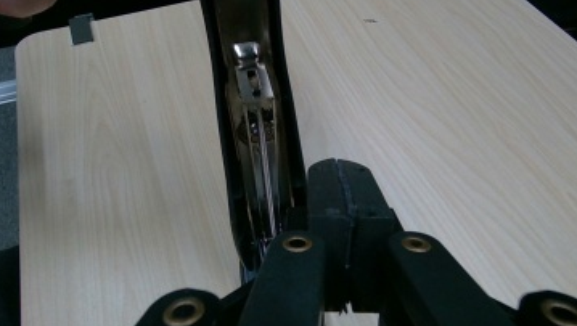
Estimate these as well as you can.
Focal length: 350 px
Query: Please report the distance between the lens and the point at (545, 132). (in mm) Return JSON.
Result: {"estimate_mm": 323}
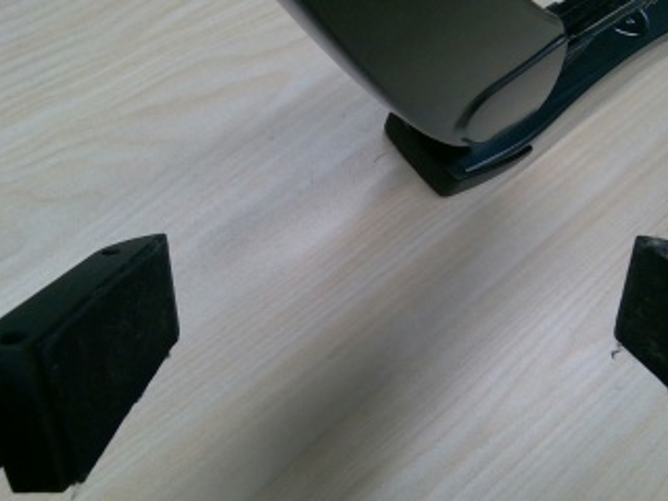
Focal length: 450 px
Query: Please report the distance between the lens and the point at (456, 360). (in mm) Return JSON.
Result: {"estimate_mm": 169}
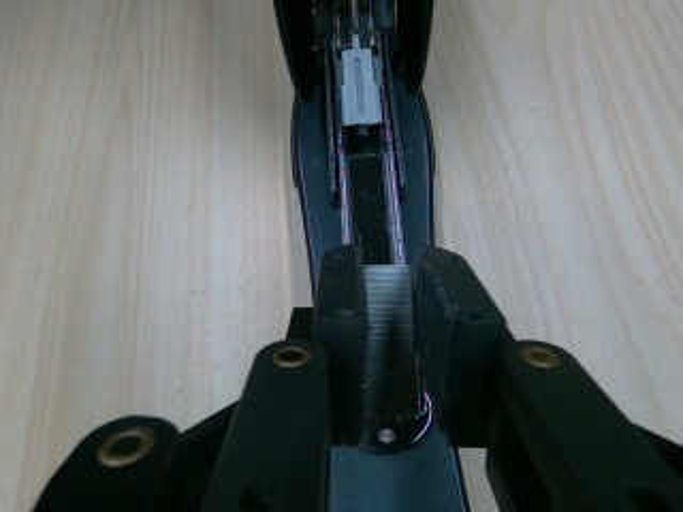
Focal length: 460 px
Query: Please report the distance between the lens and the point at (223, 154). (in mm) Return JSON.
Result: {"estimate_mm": 190}
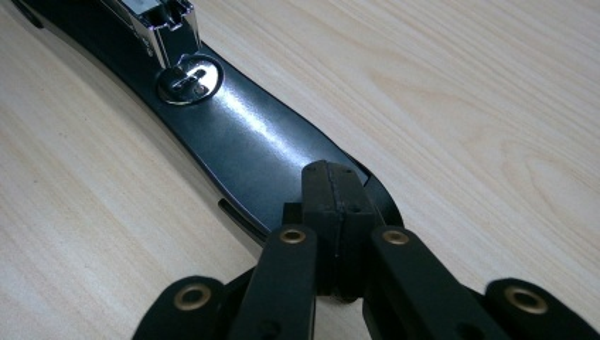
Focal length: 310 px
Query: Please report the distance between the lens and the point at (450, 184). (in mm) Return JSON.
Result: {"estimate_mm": 140}
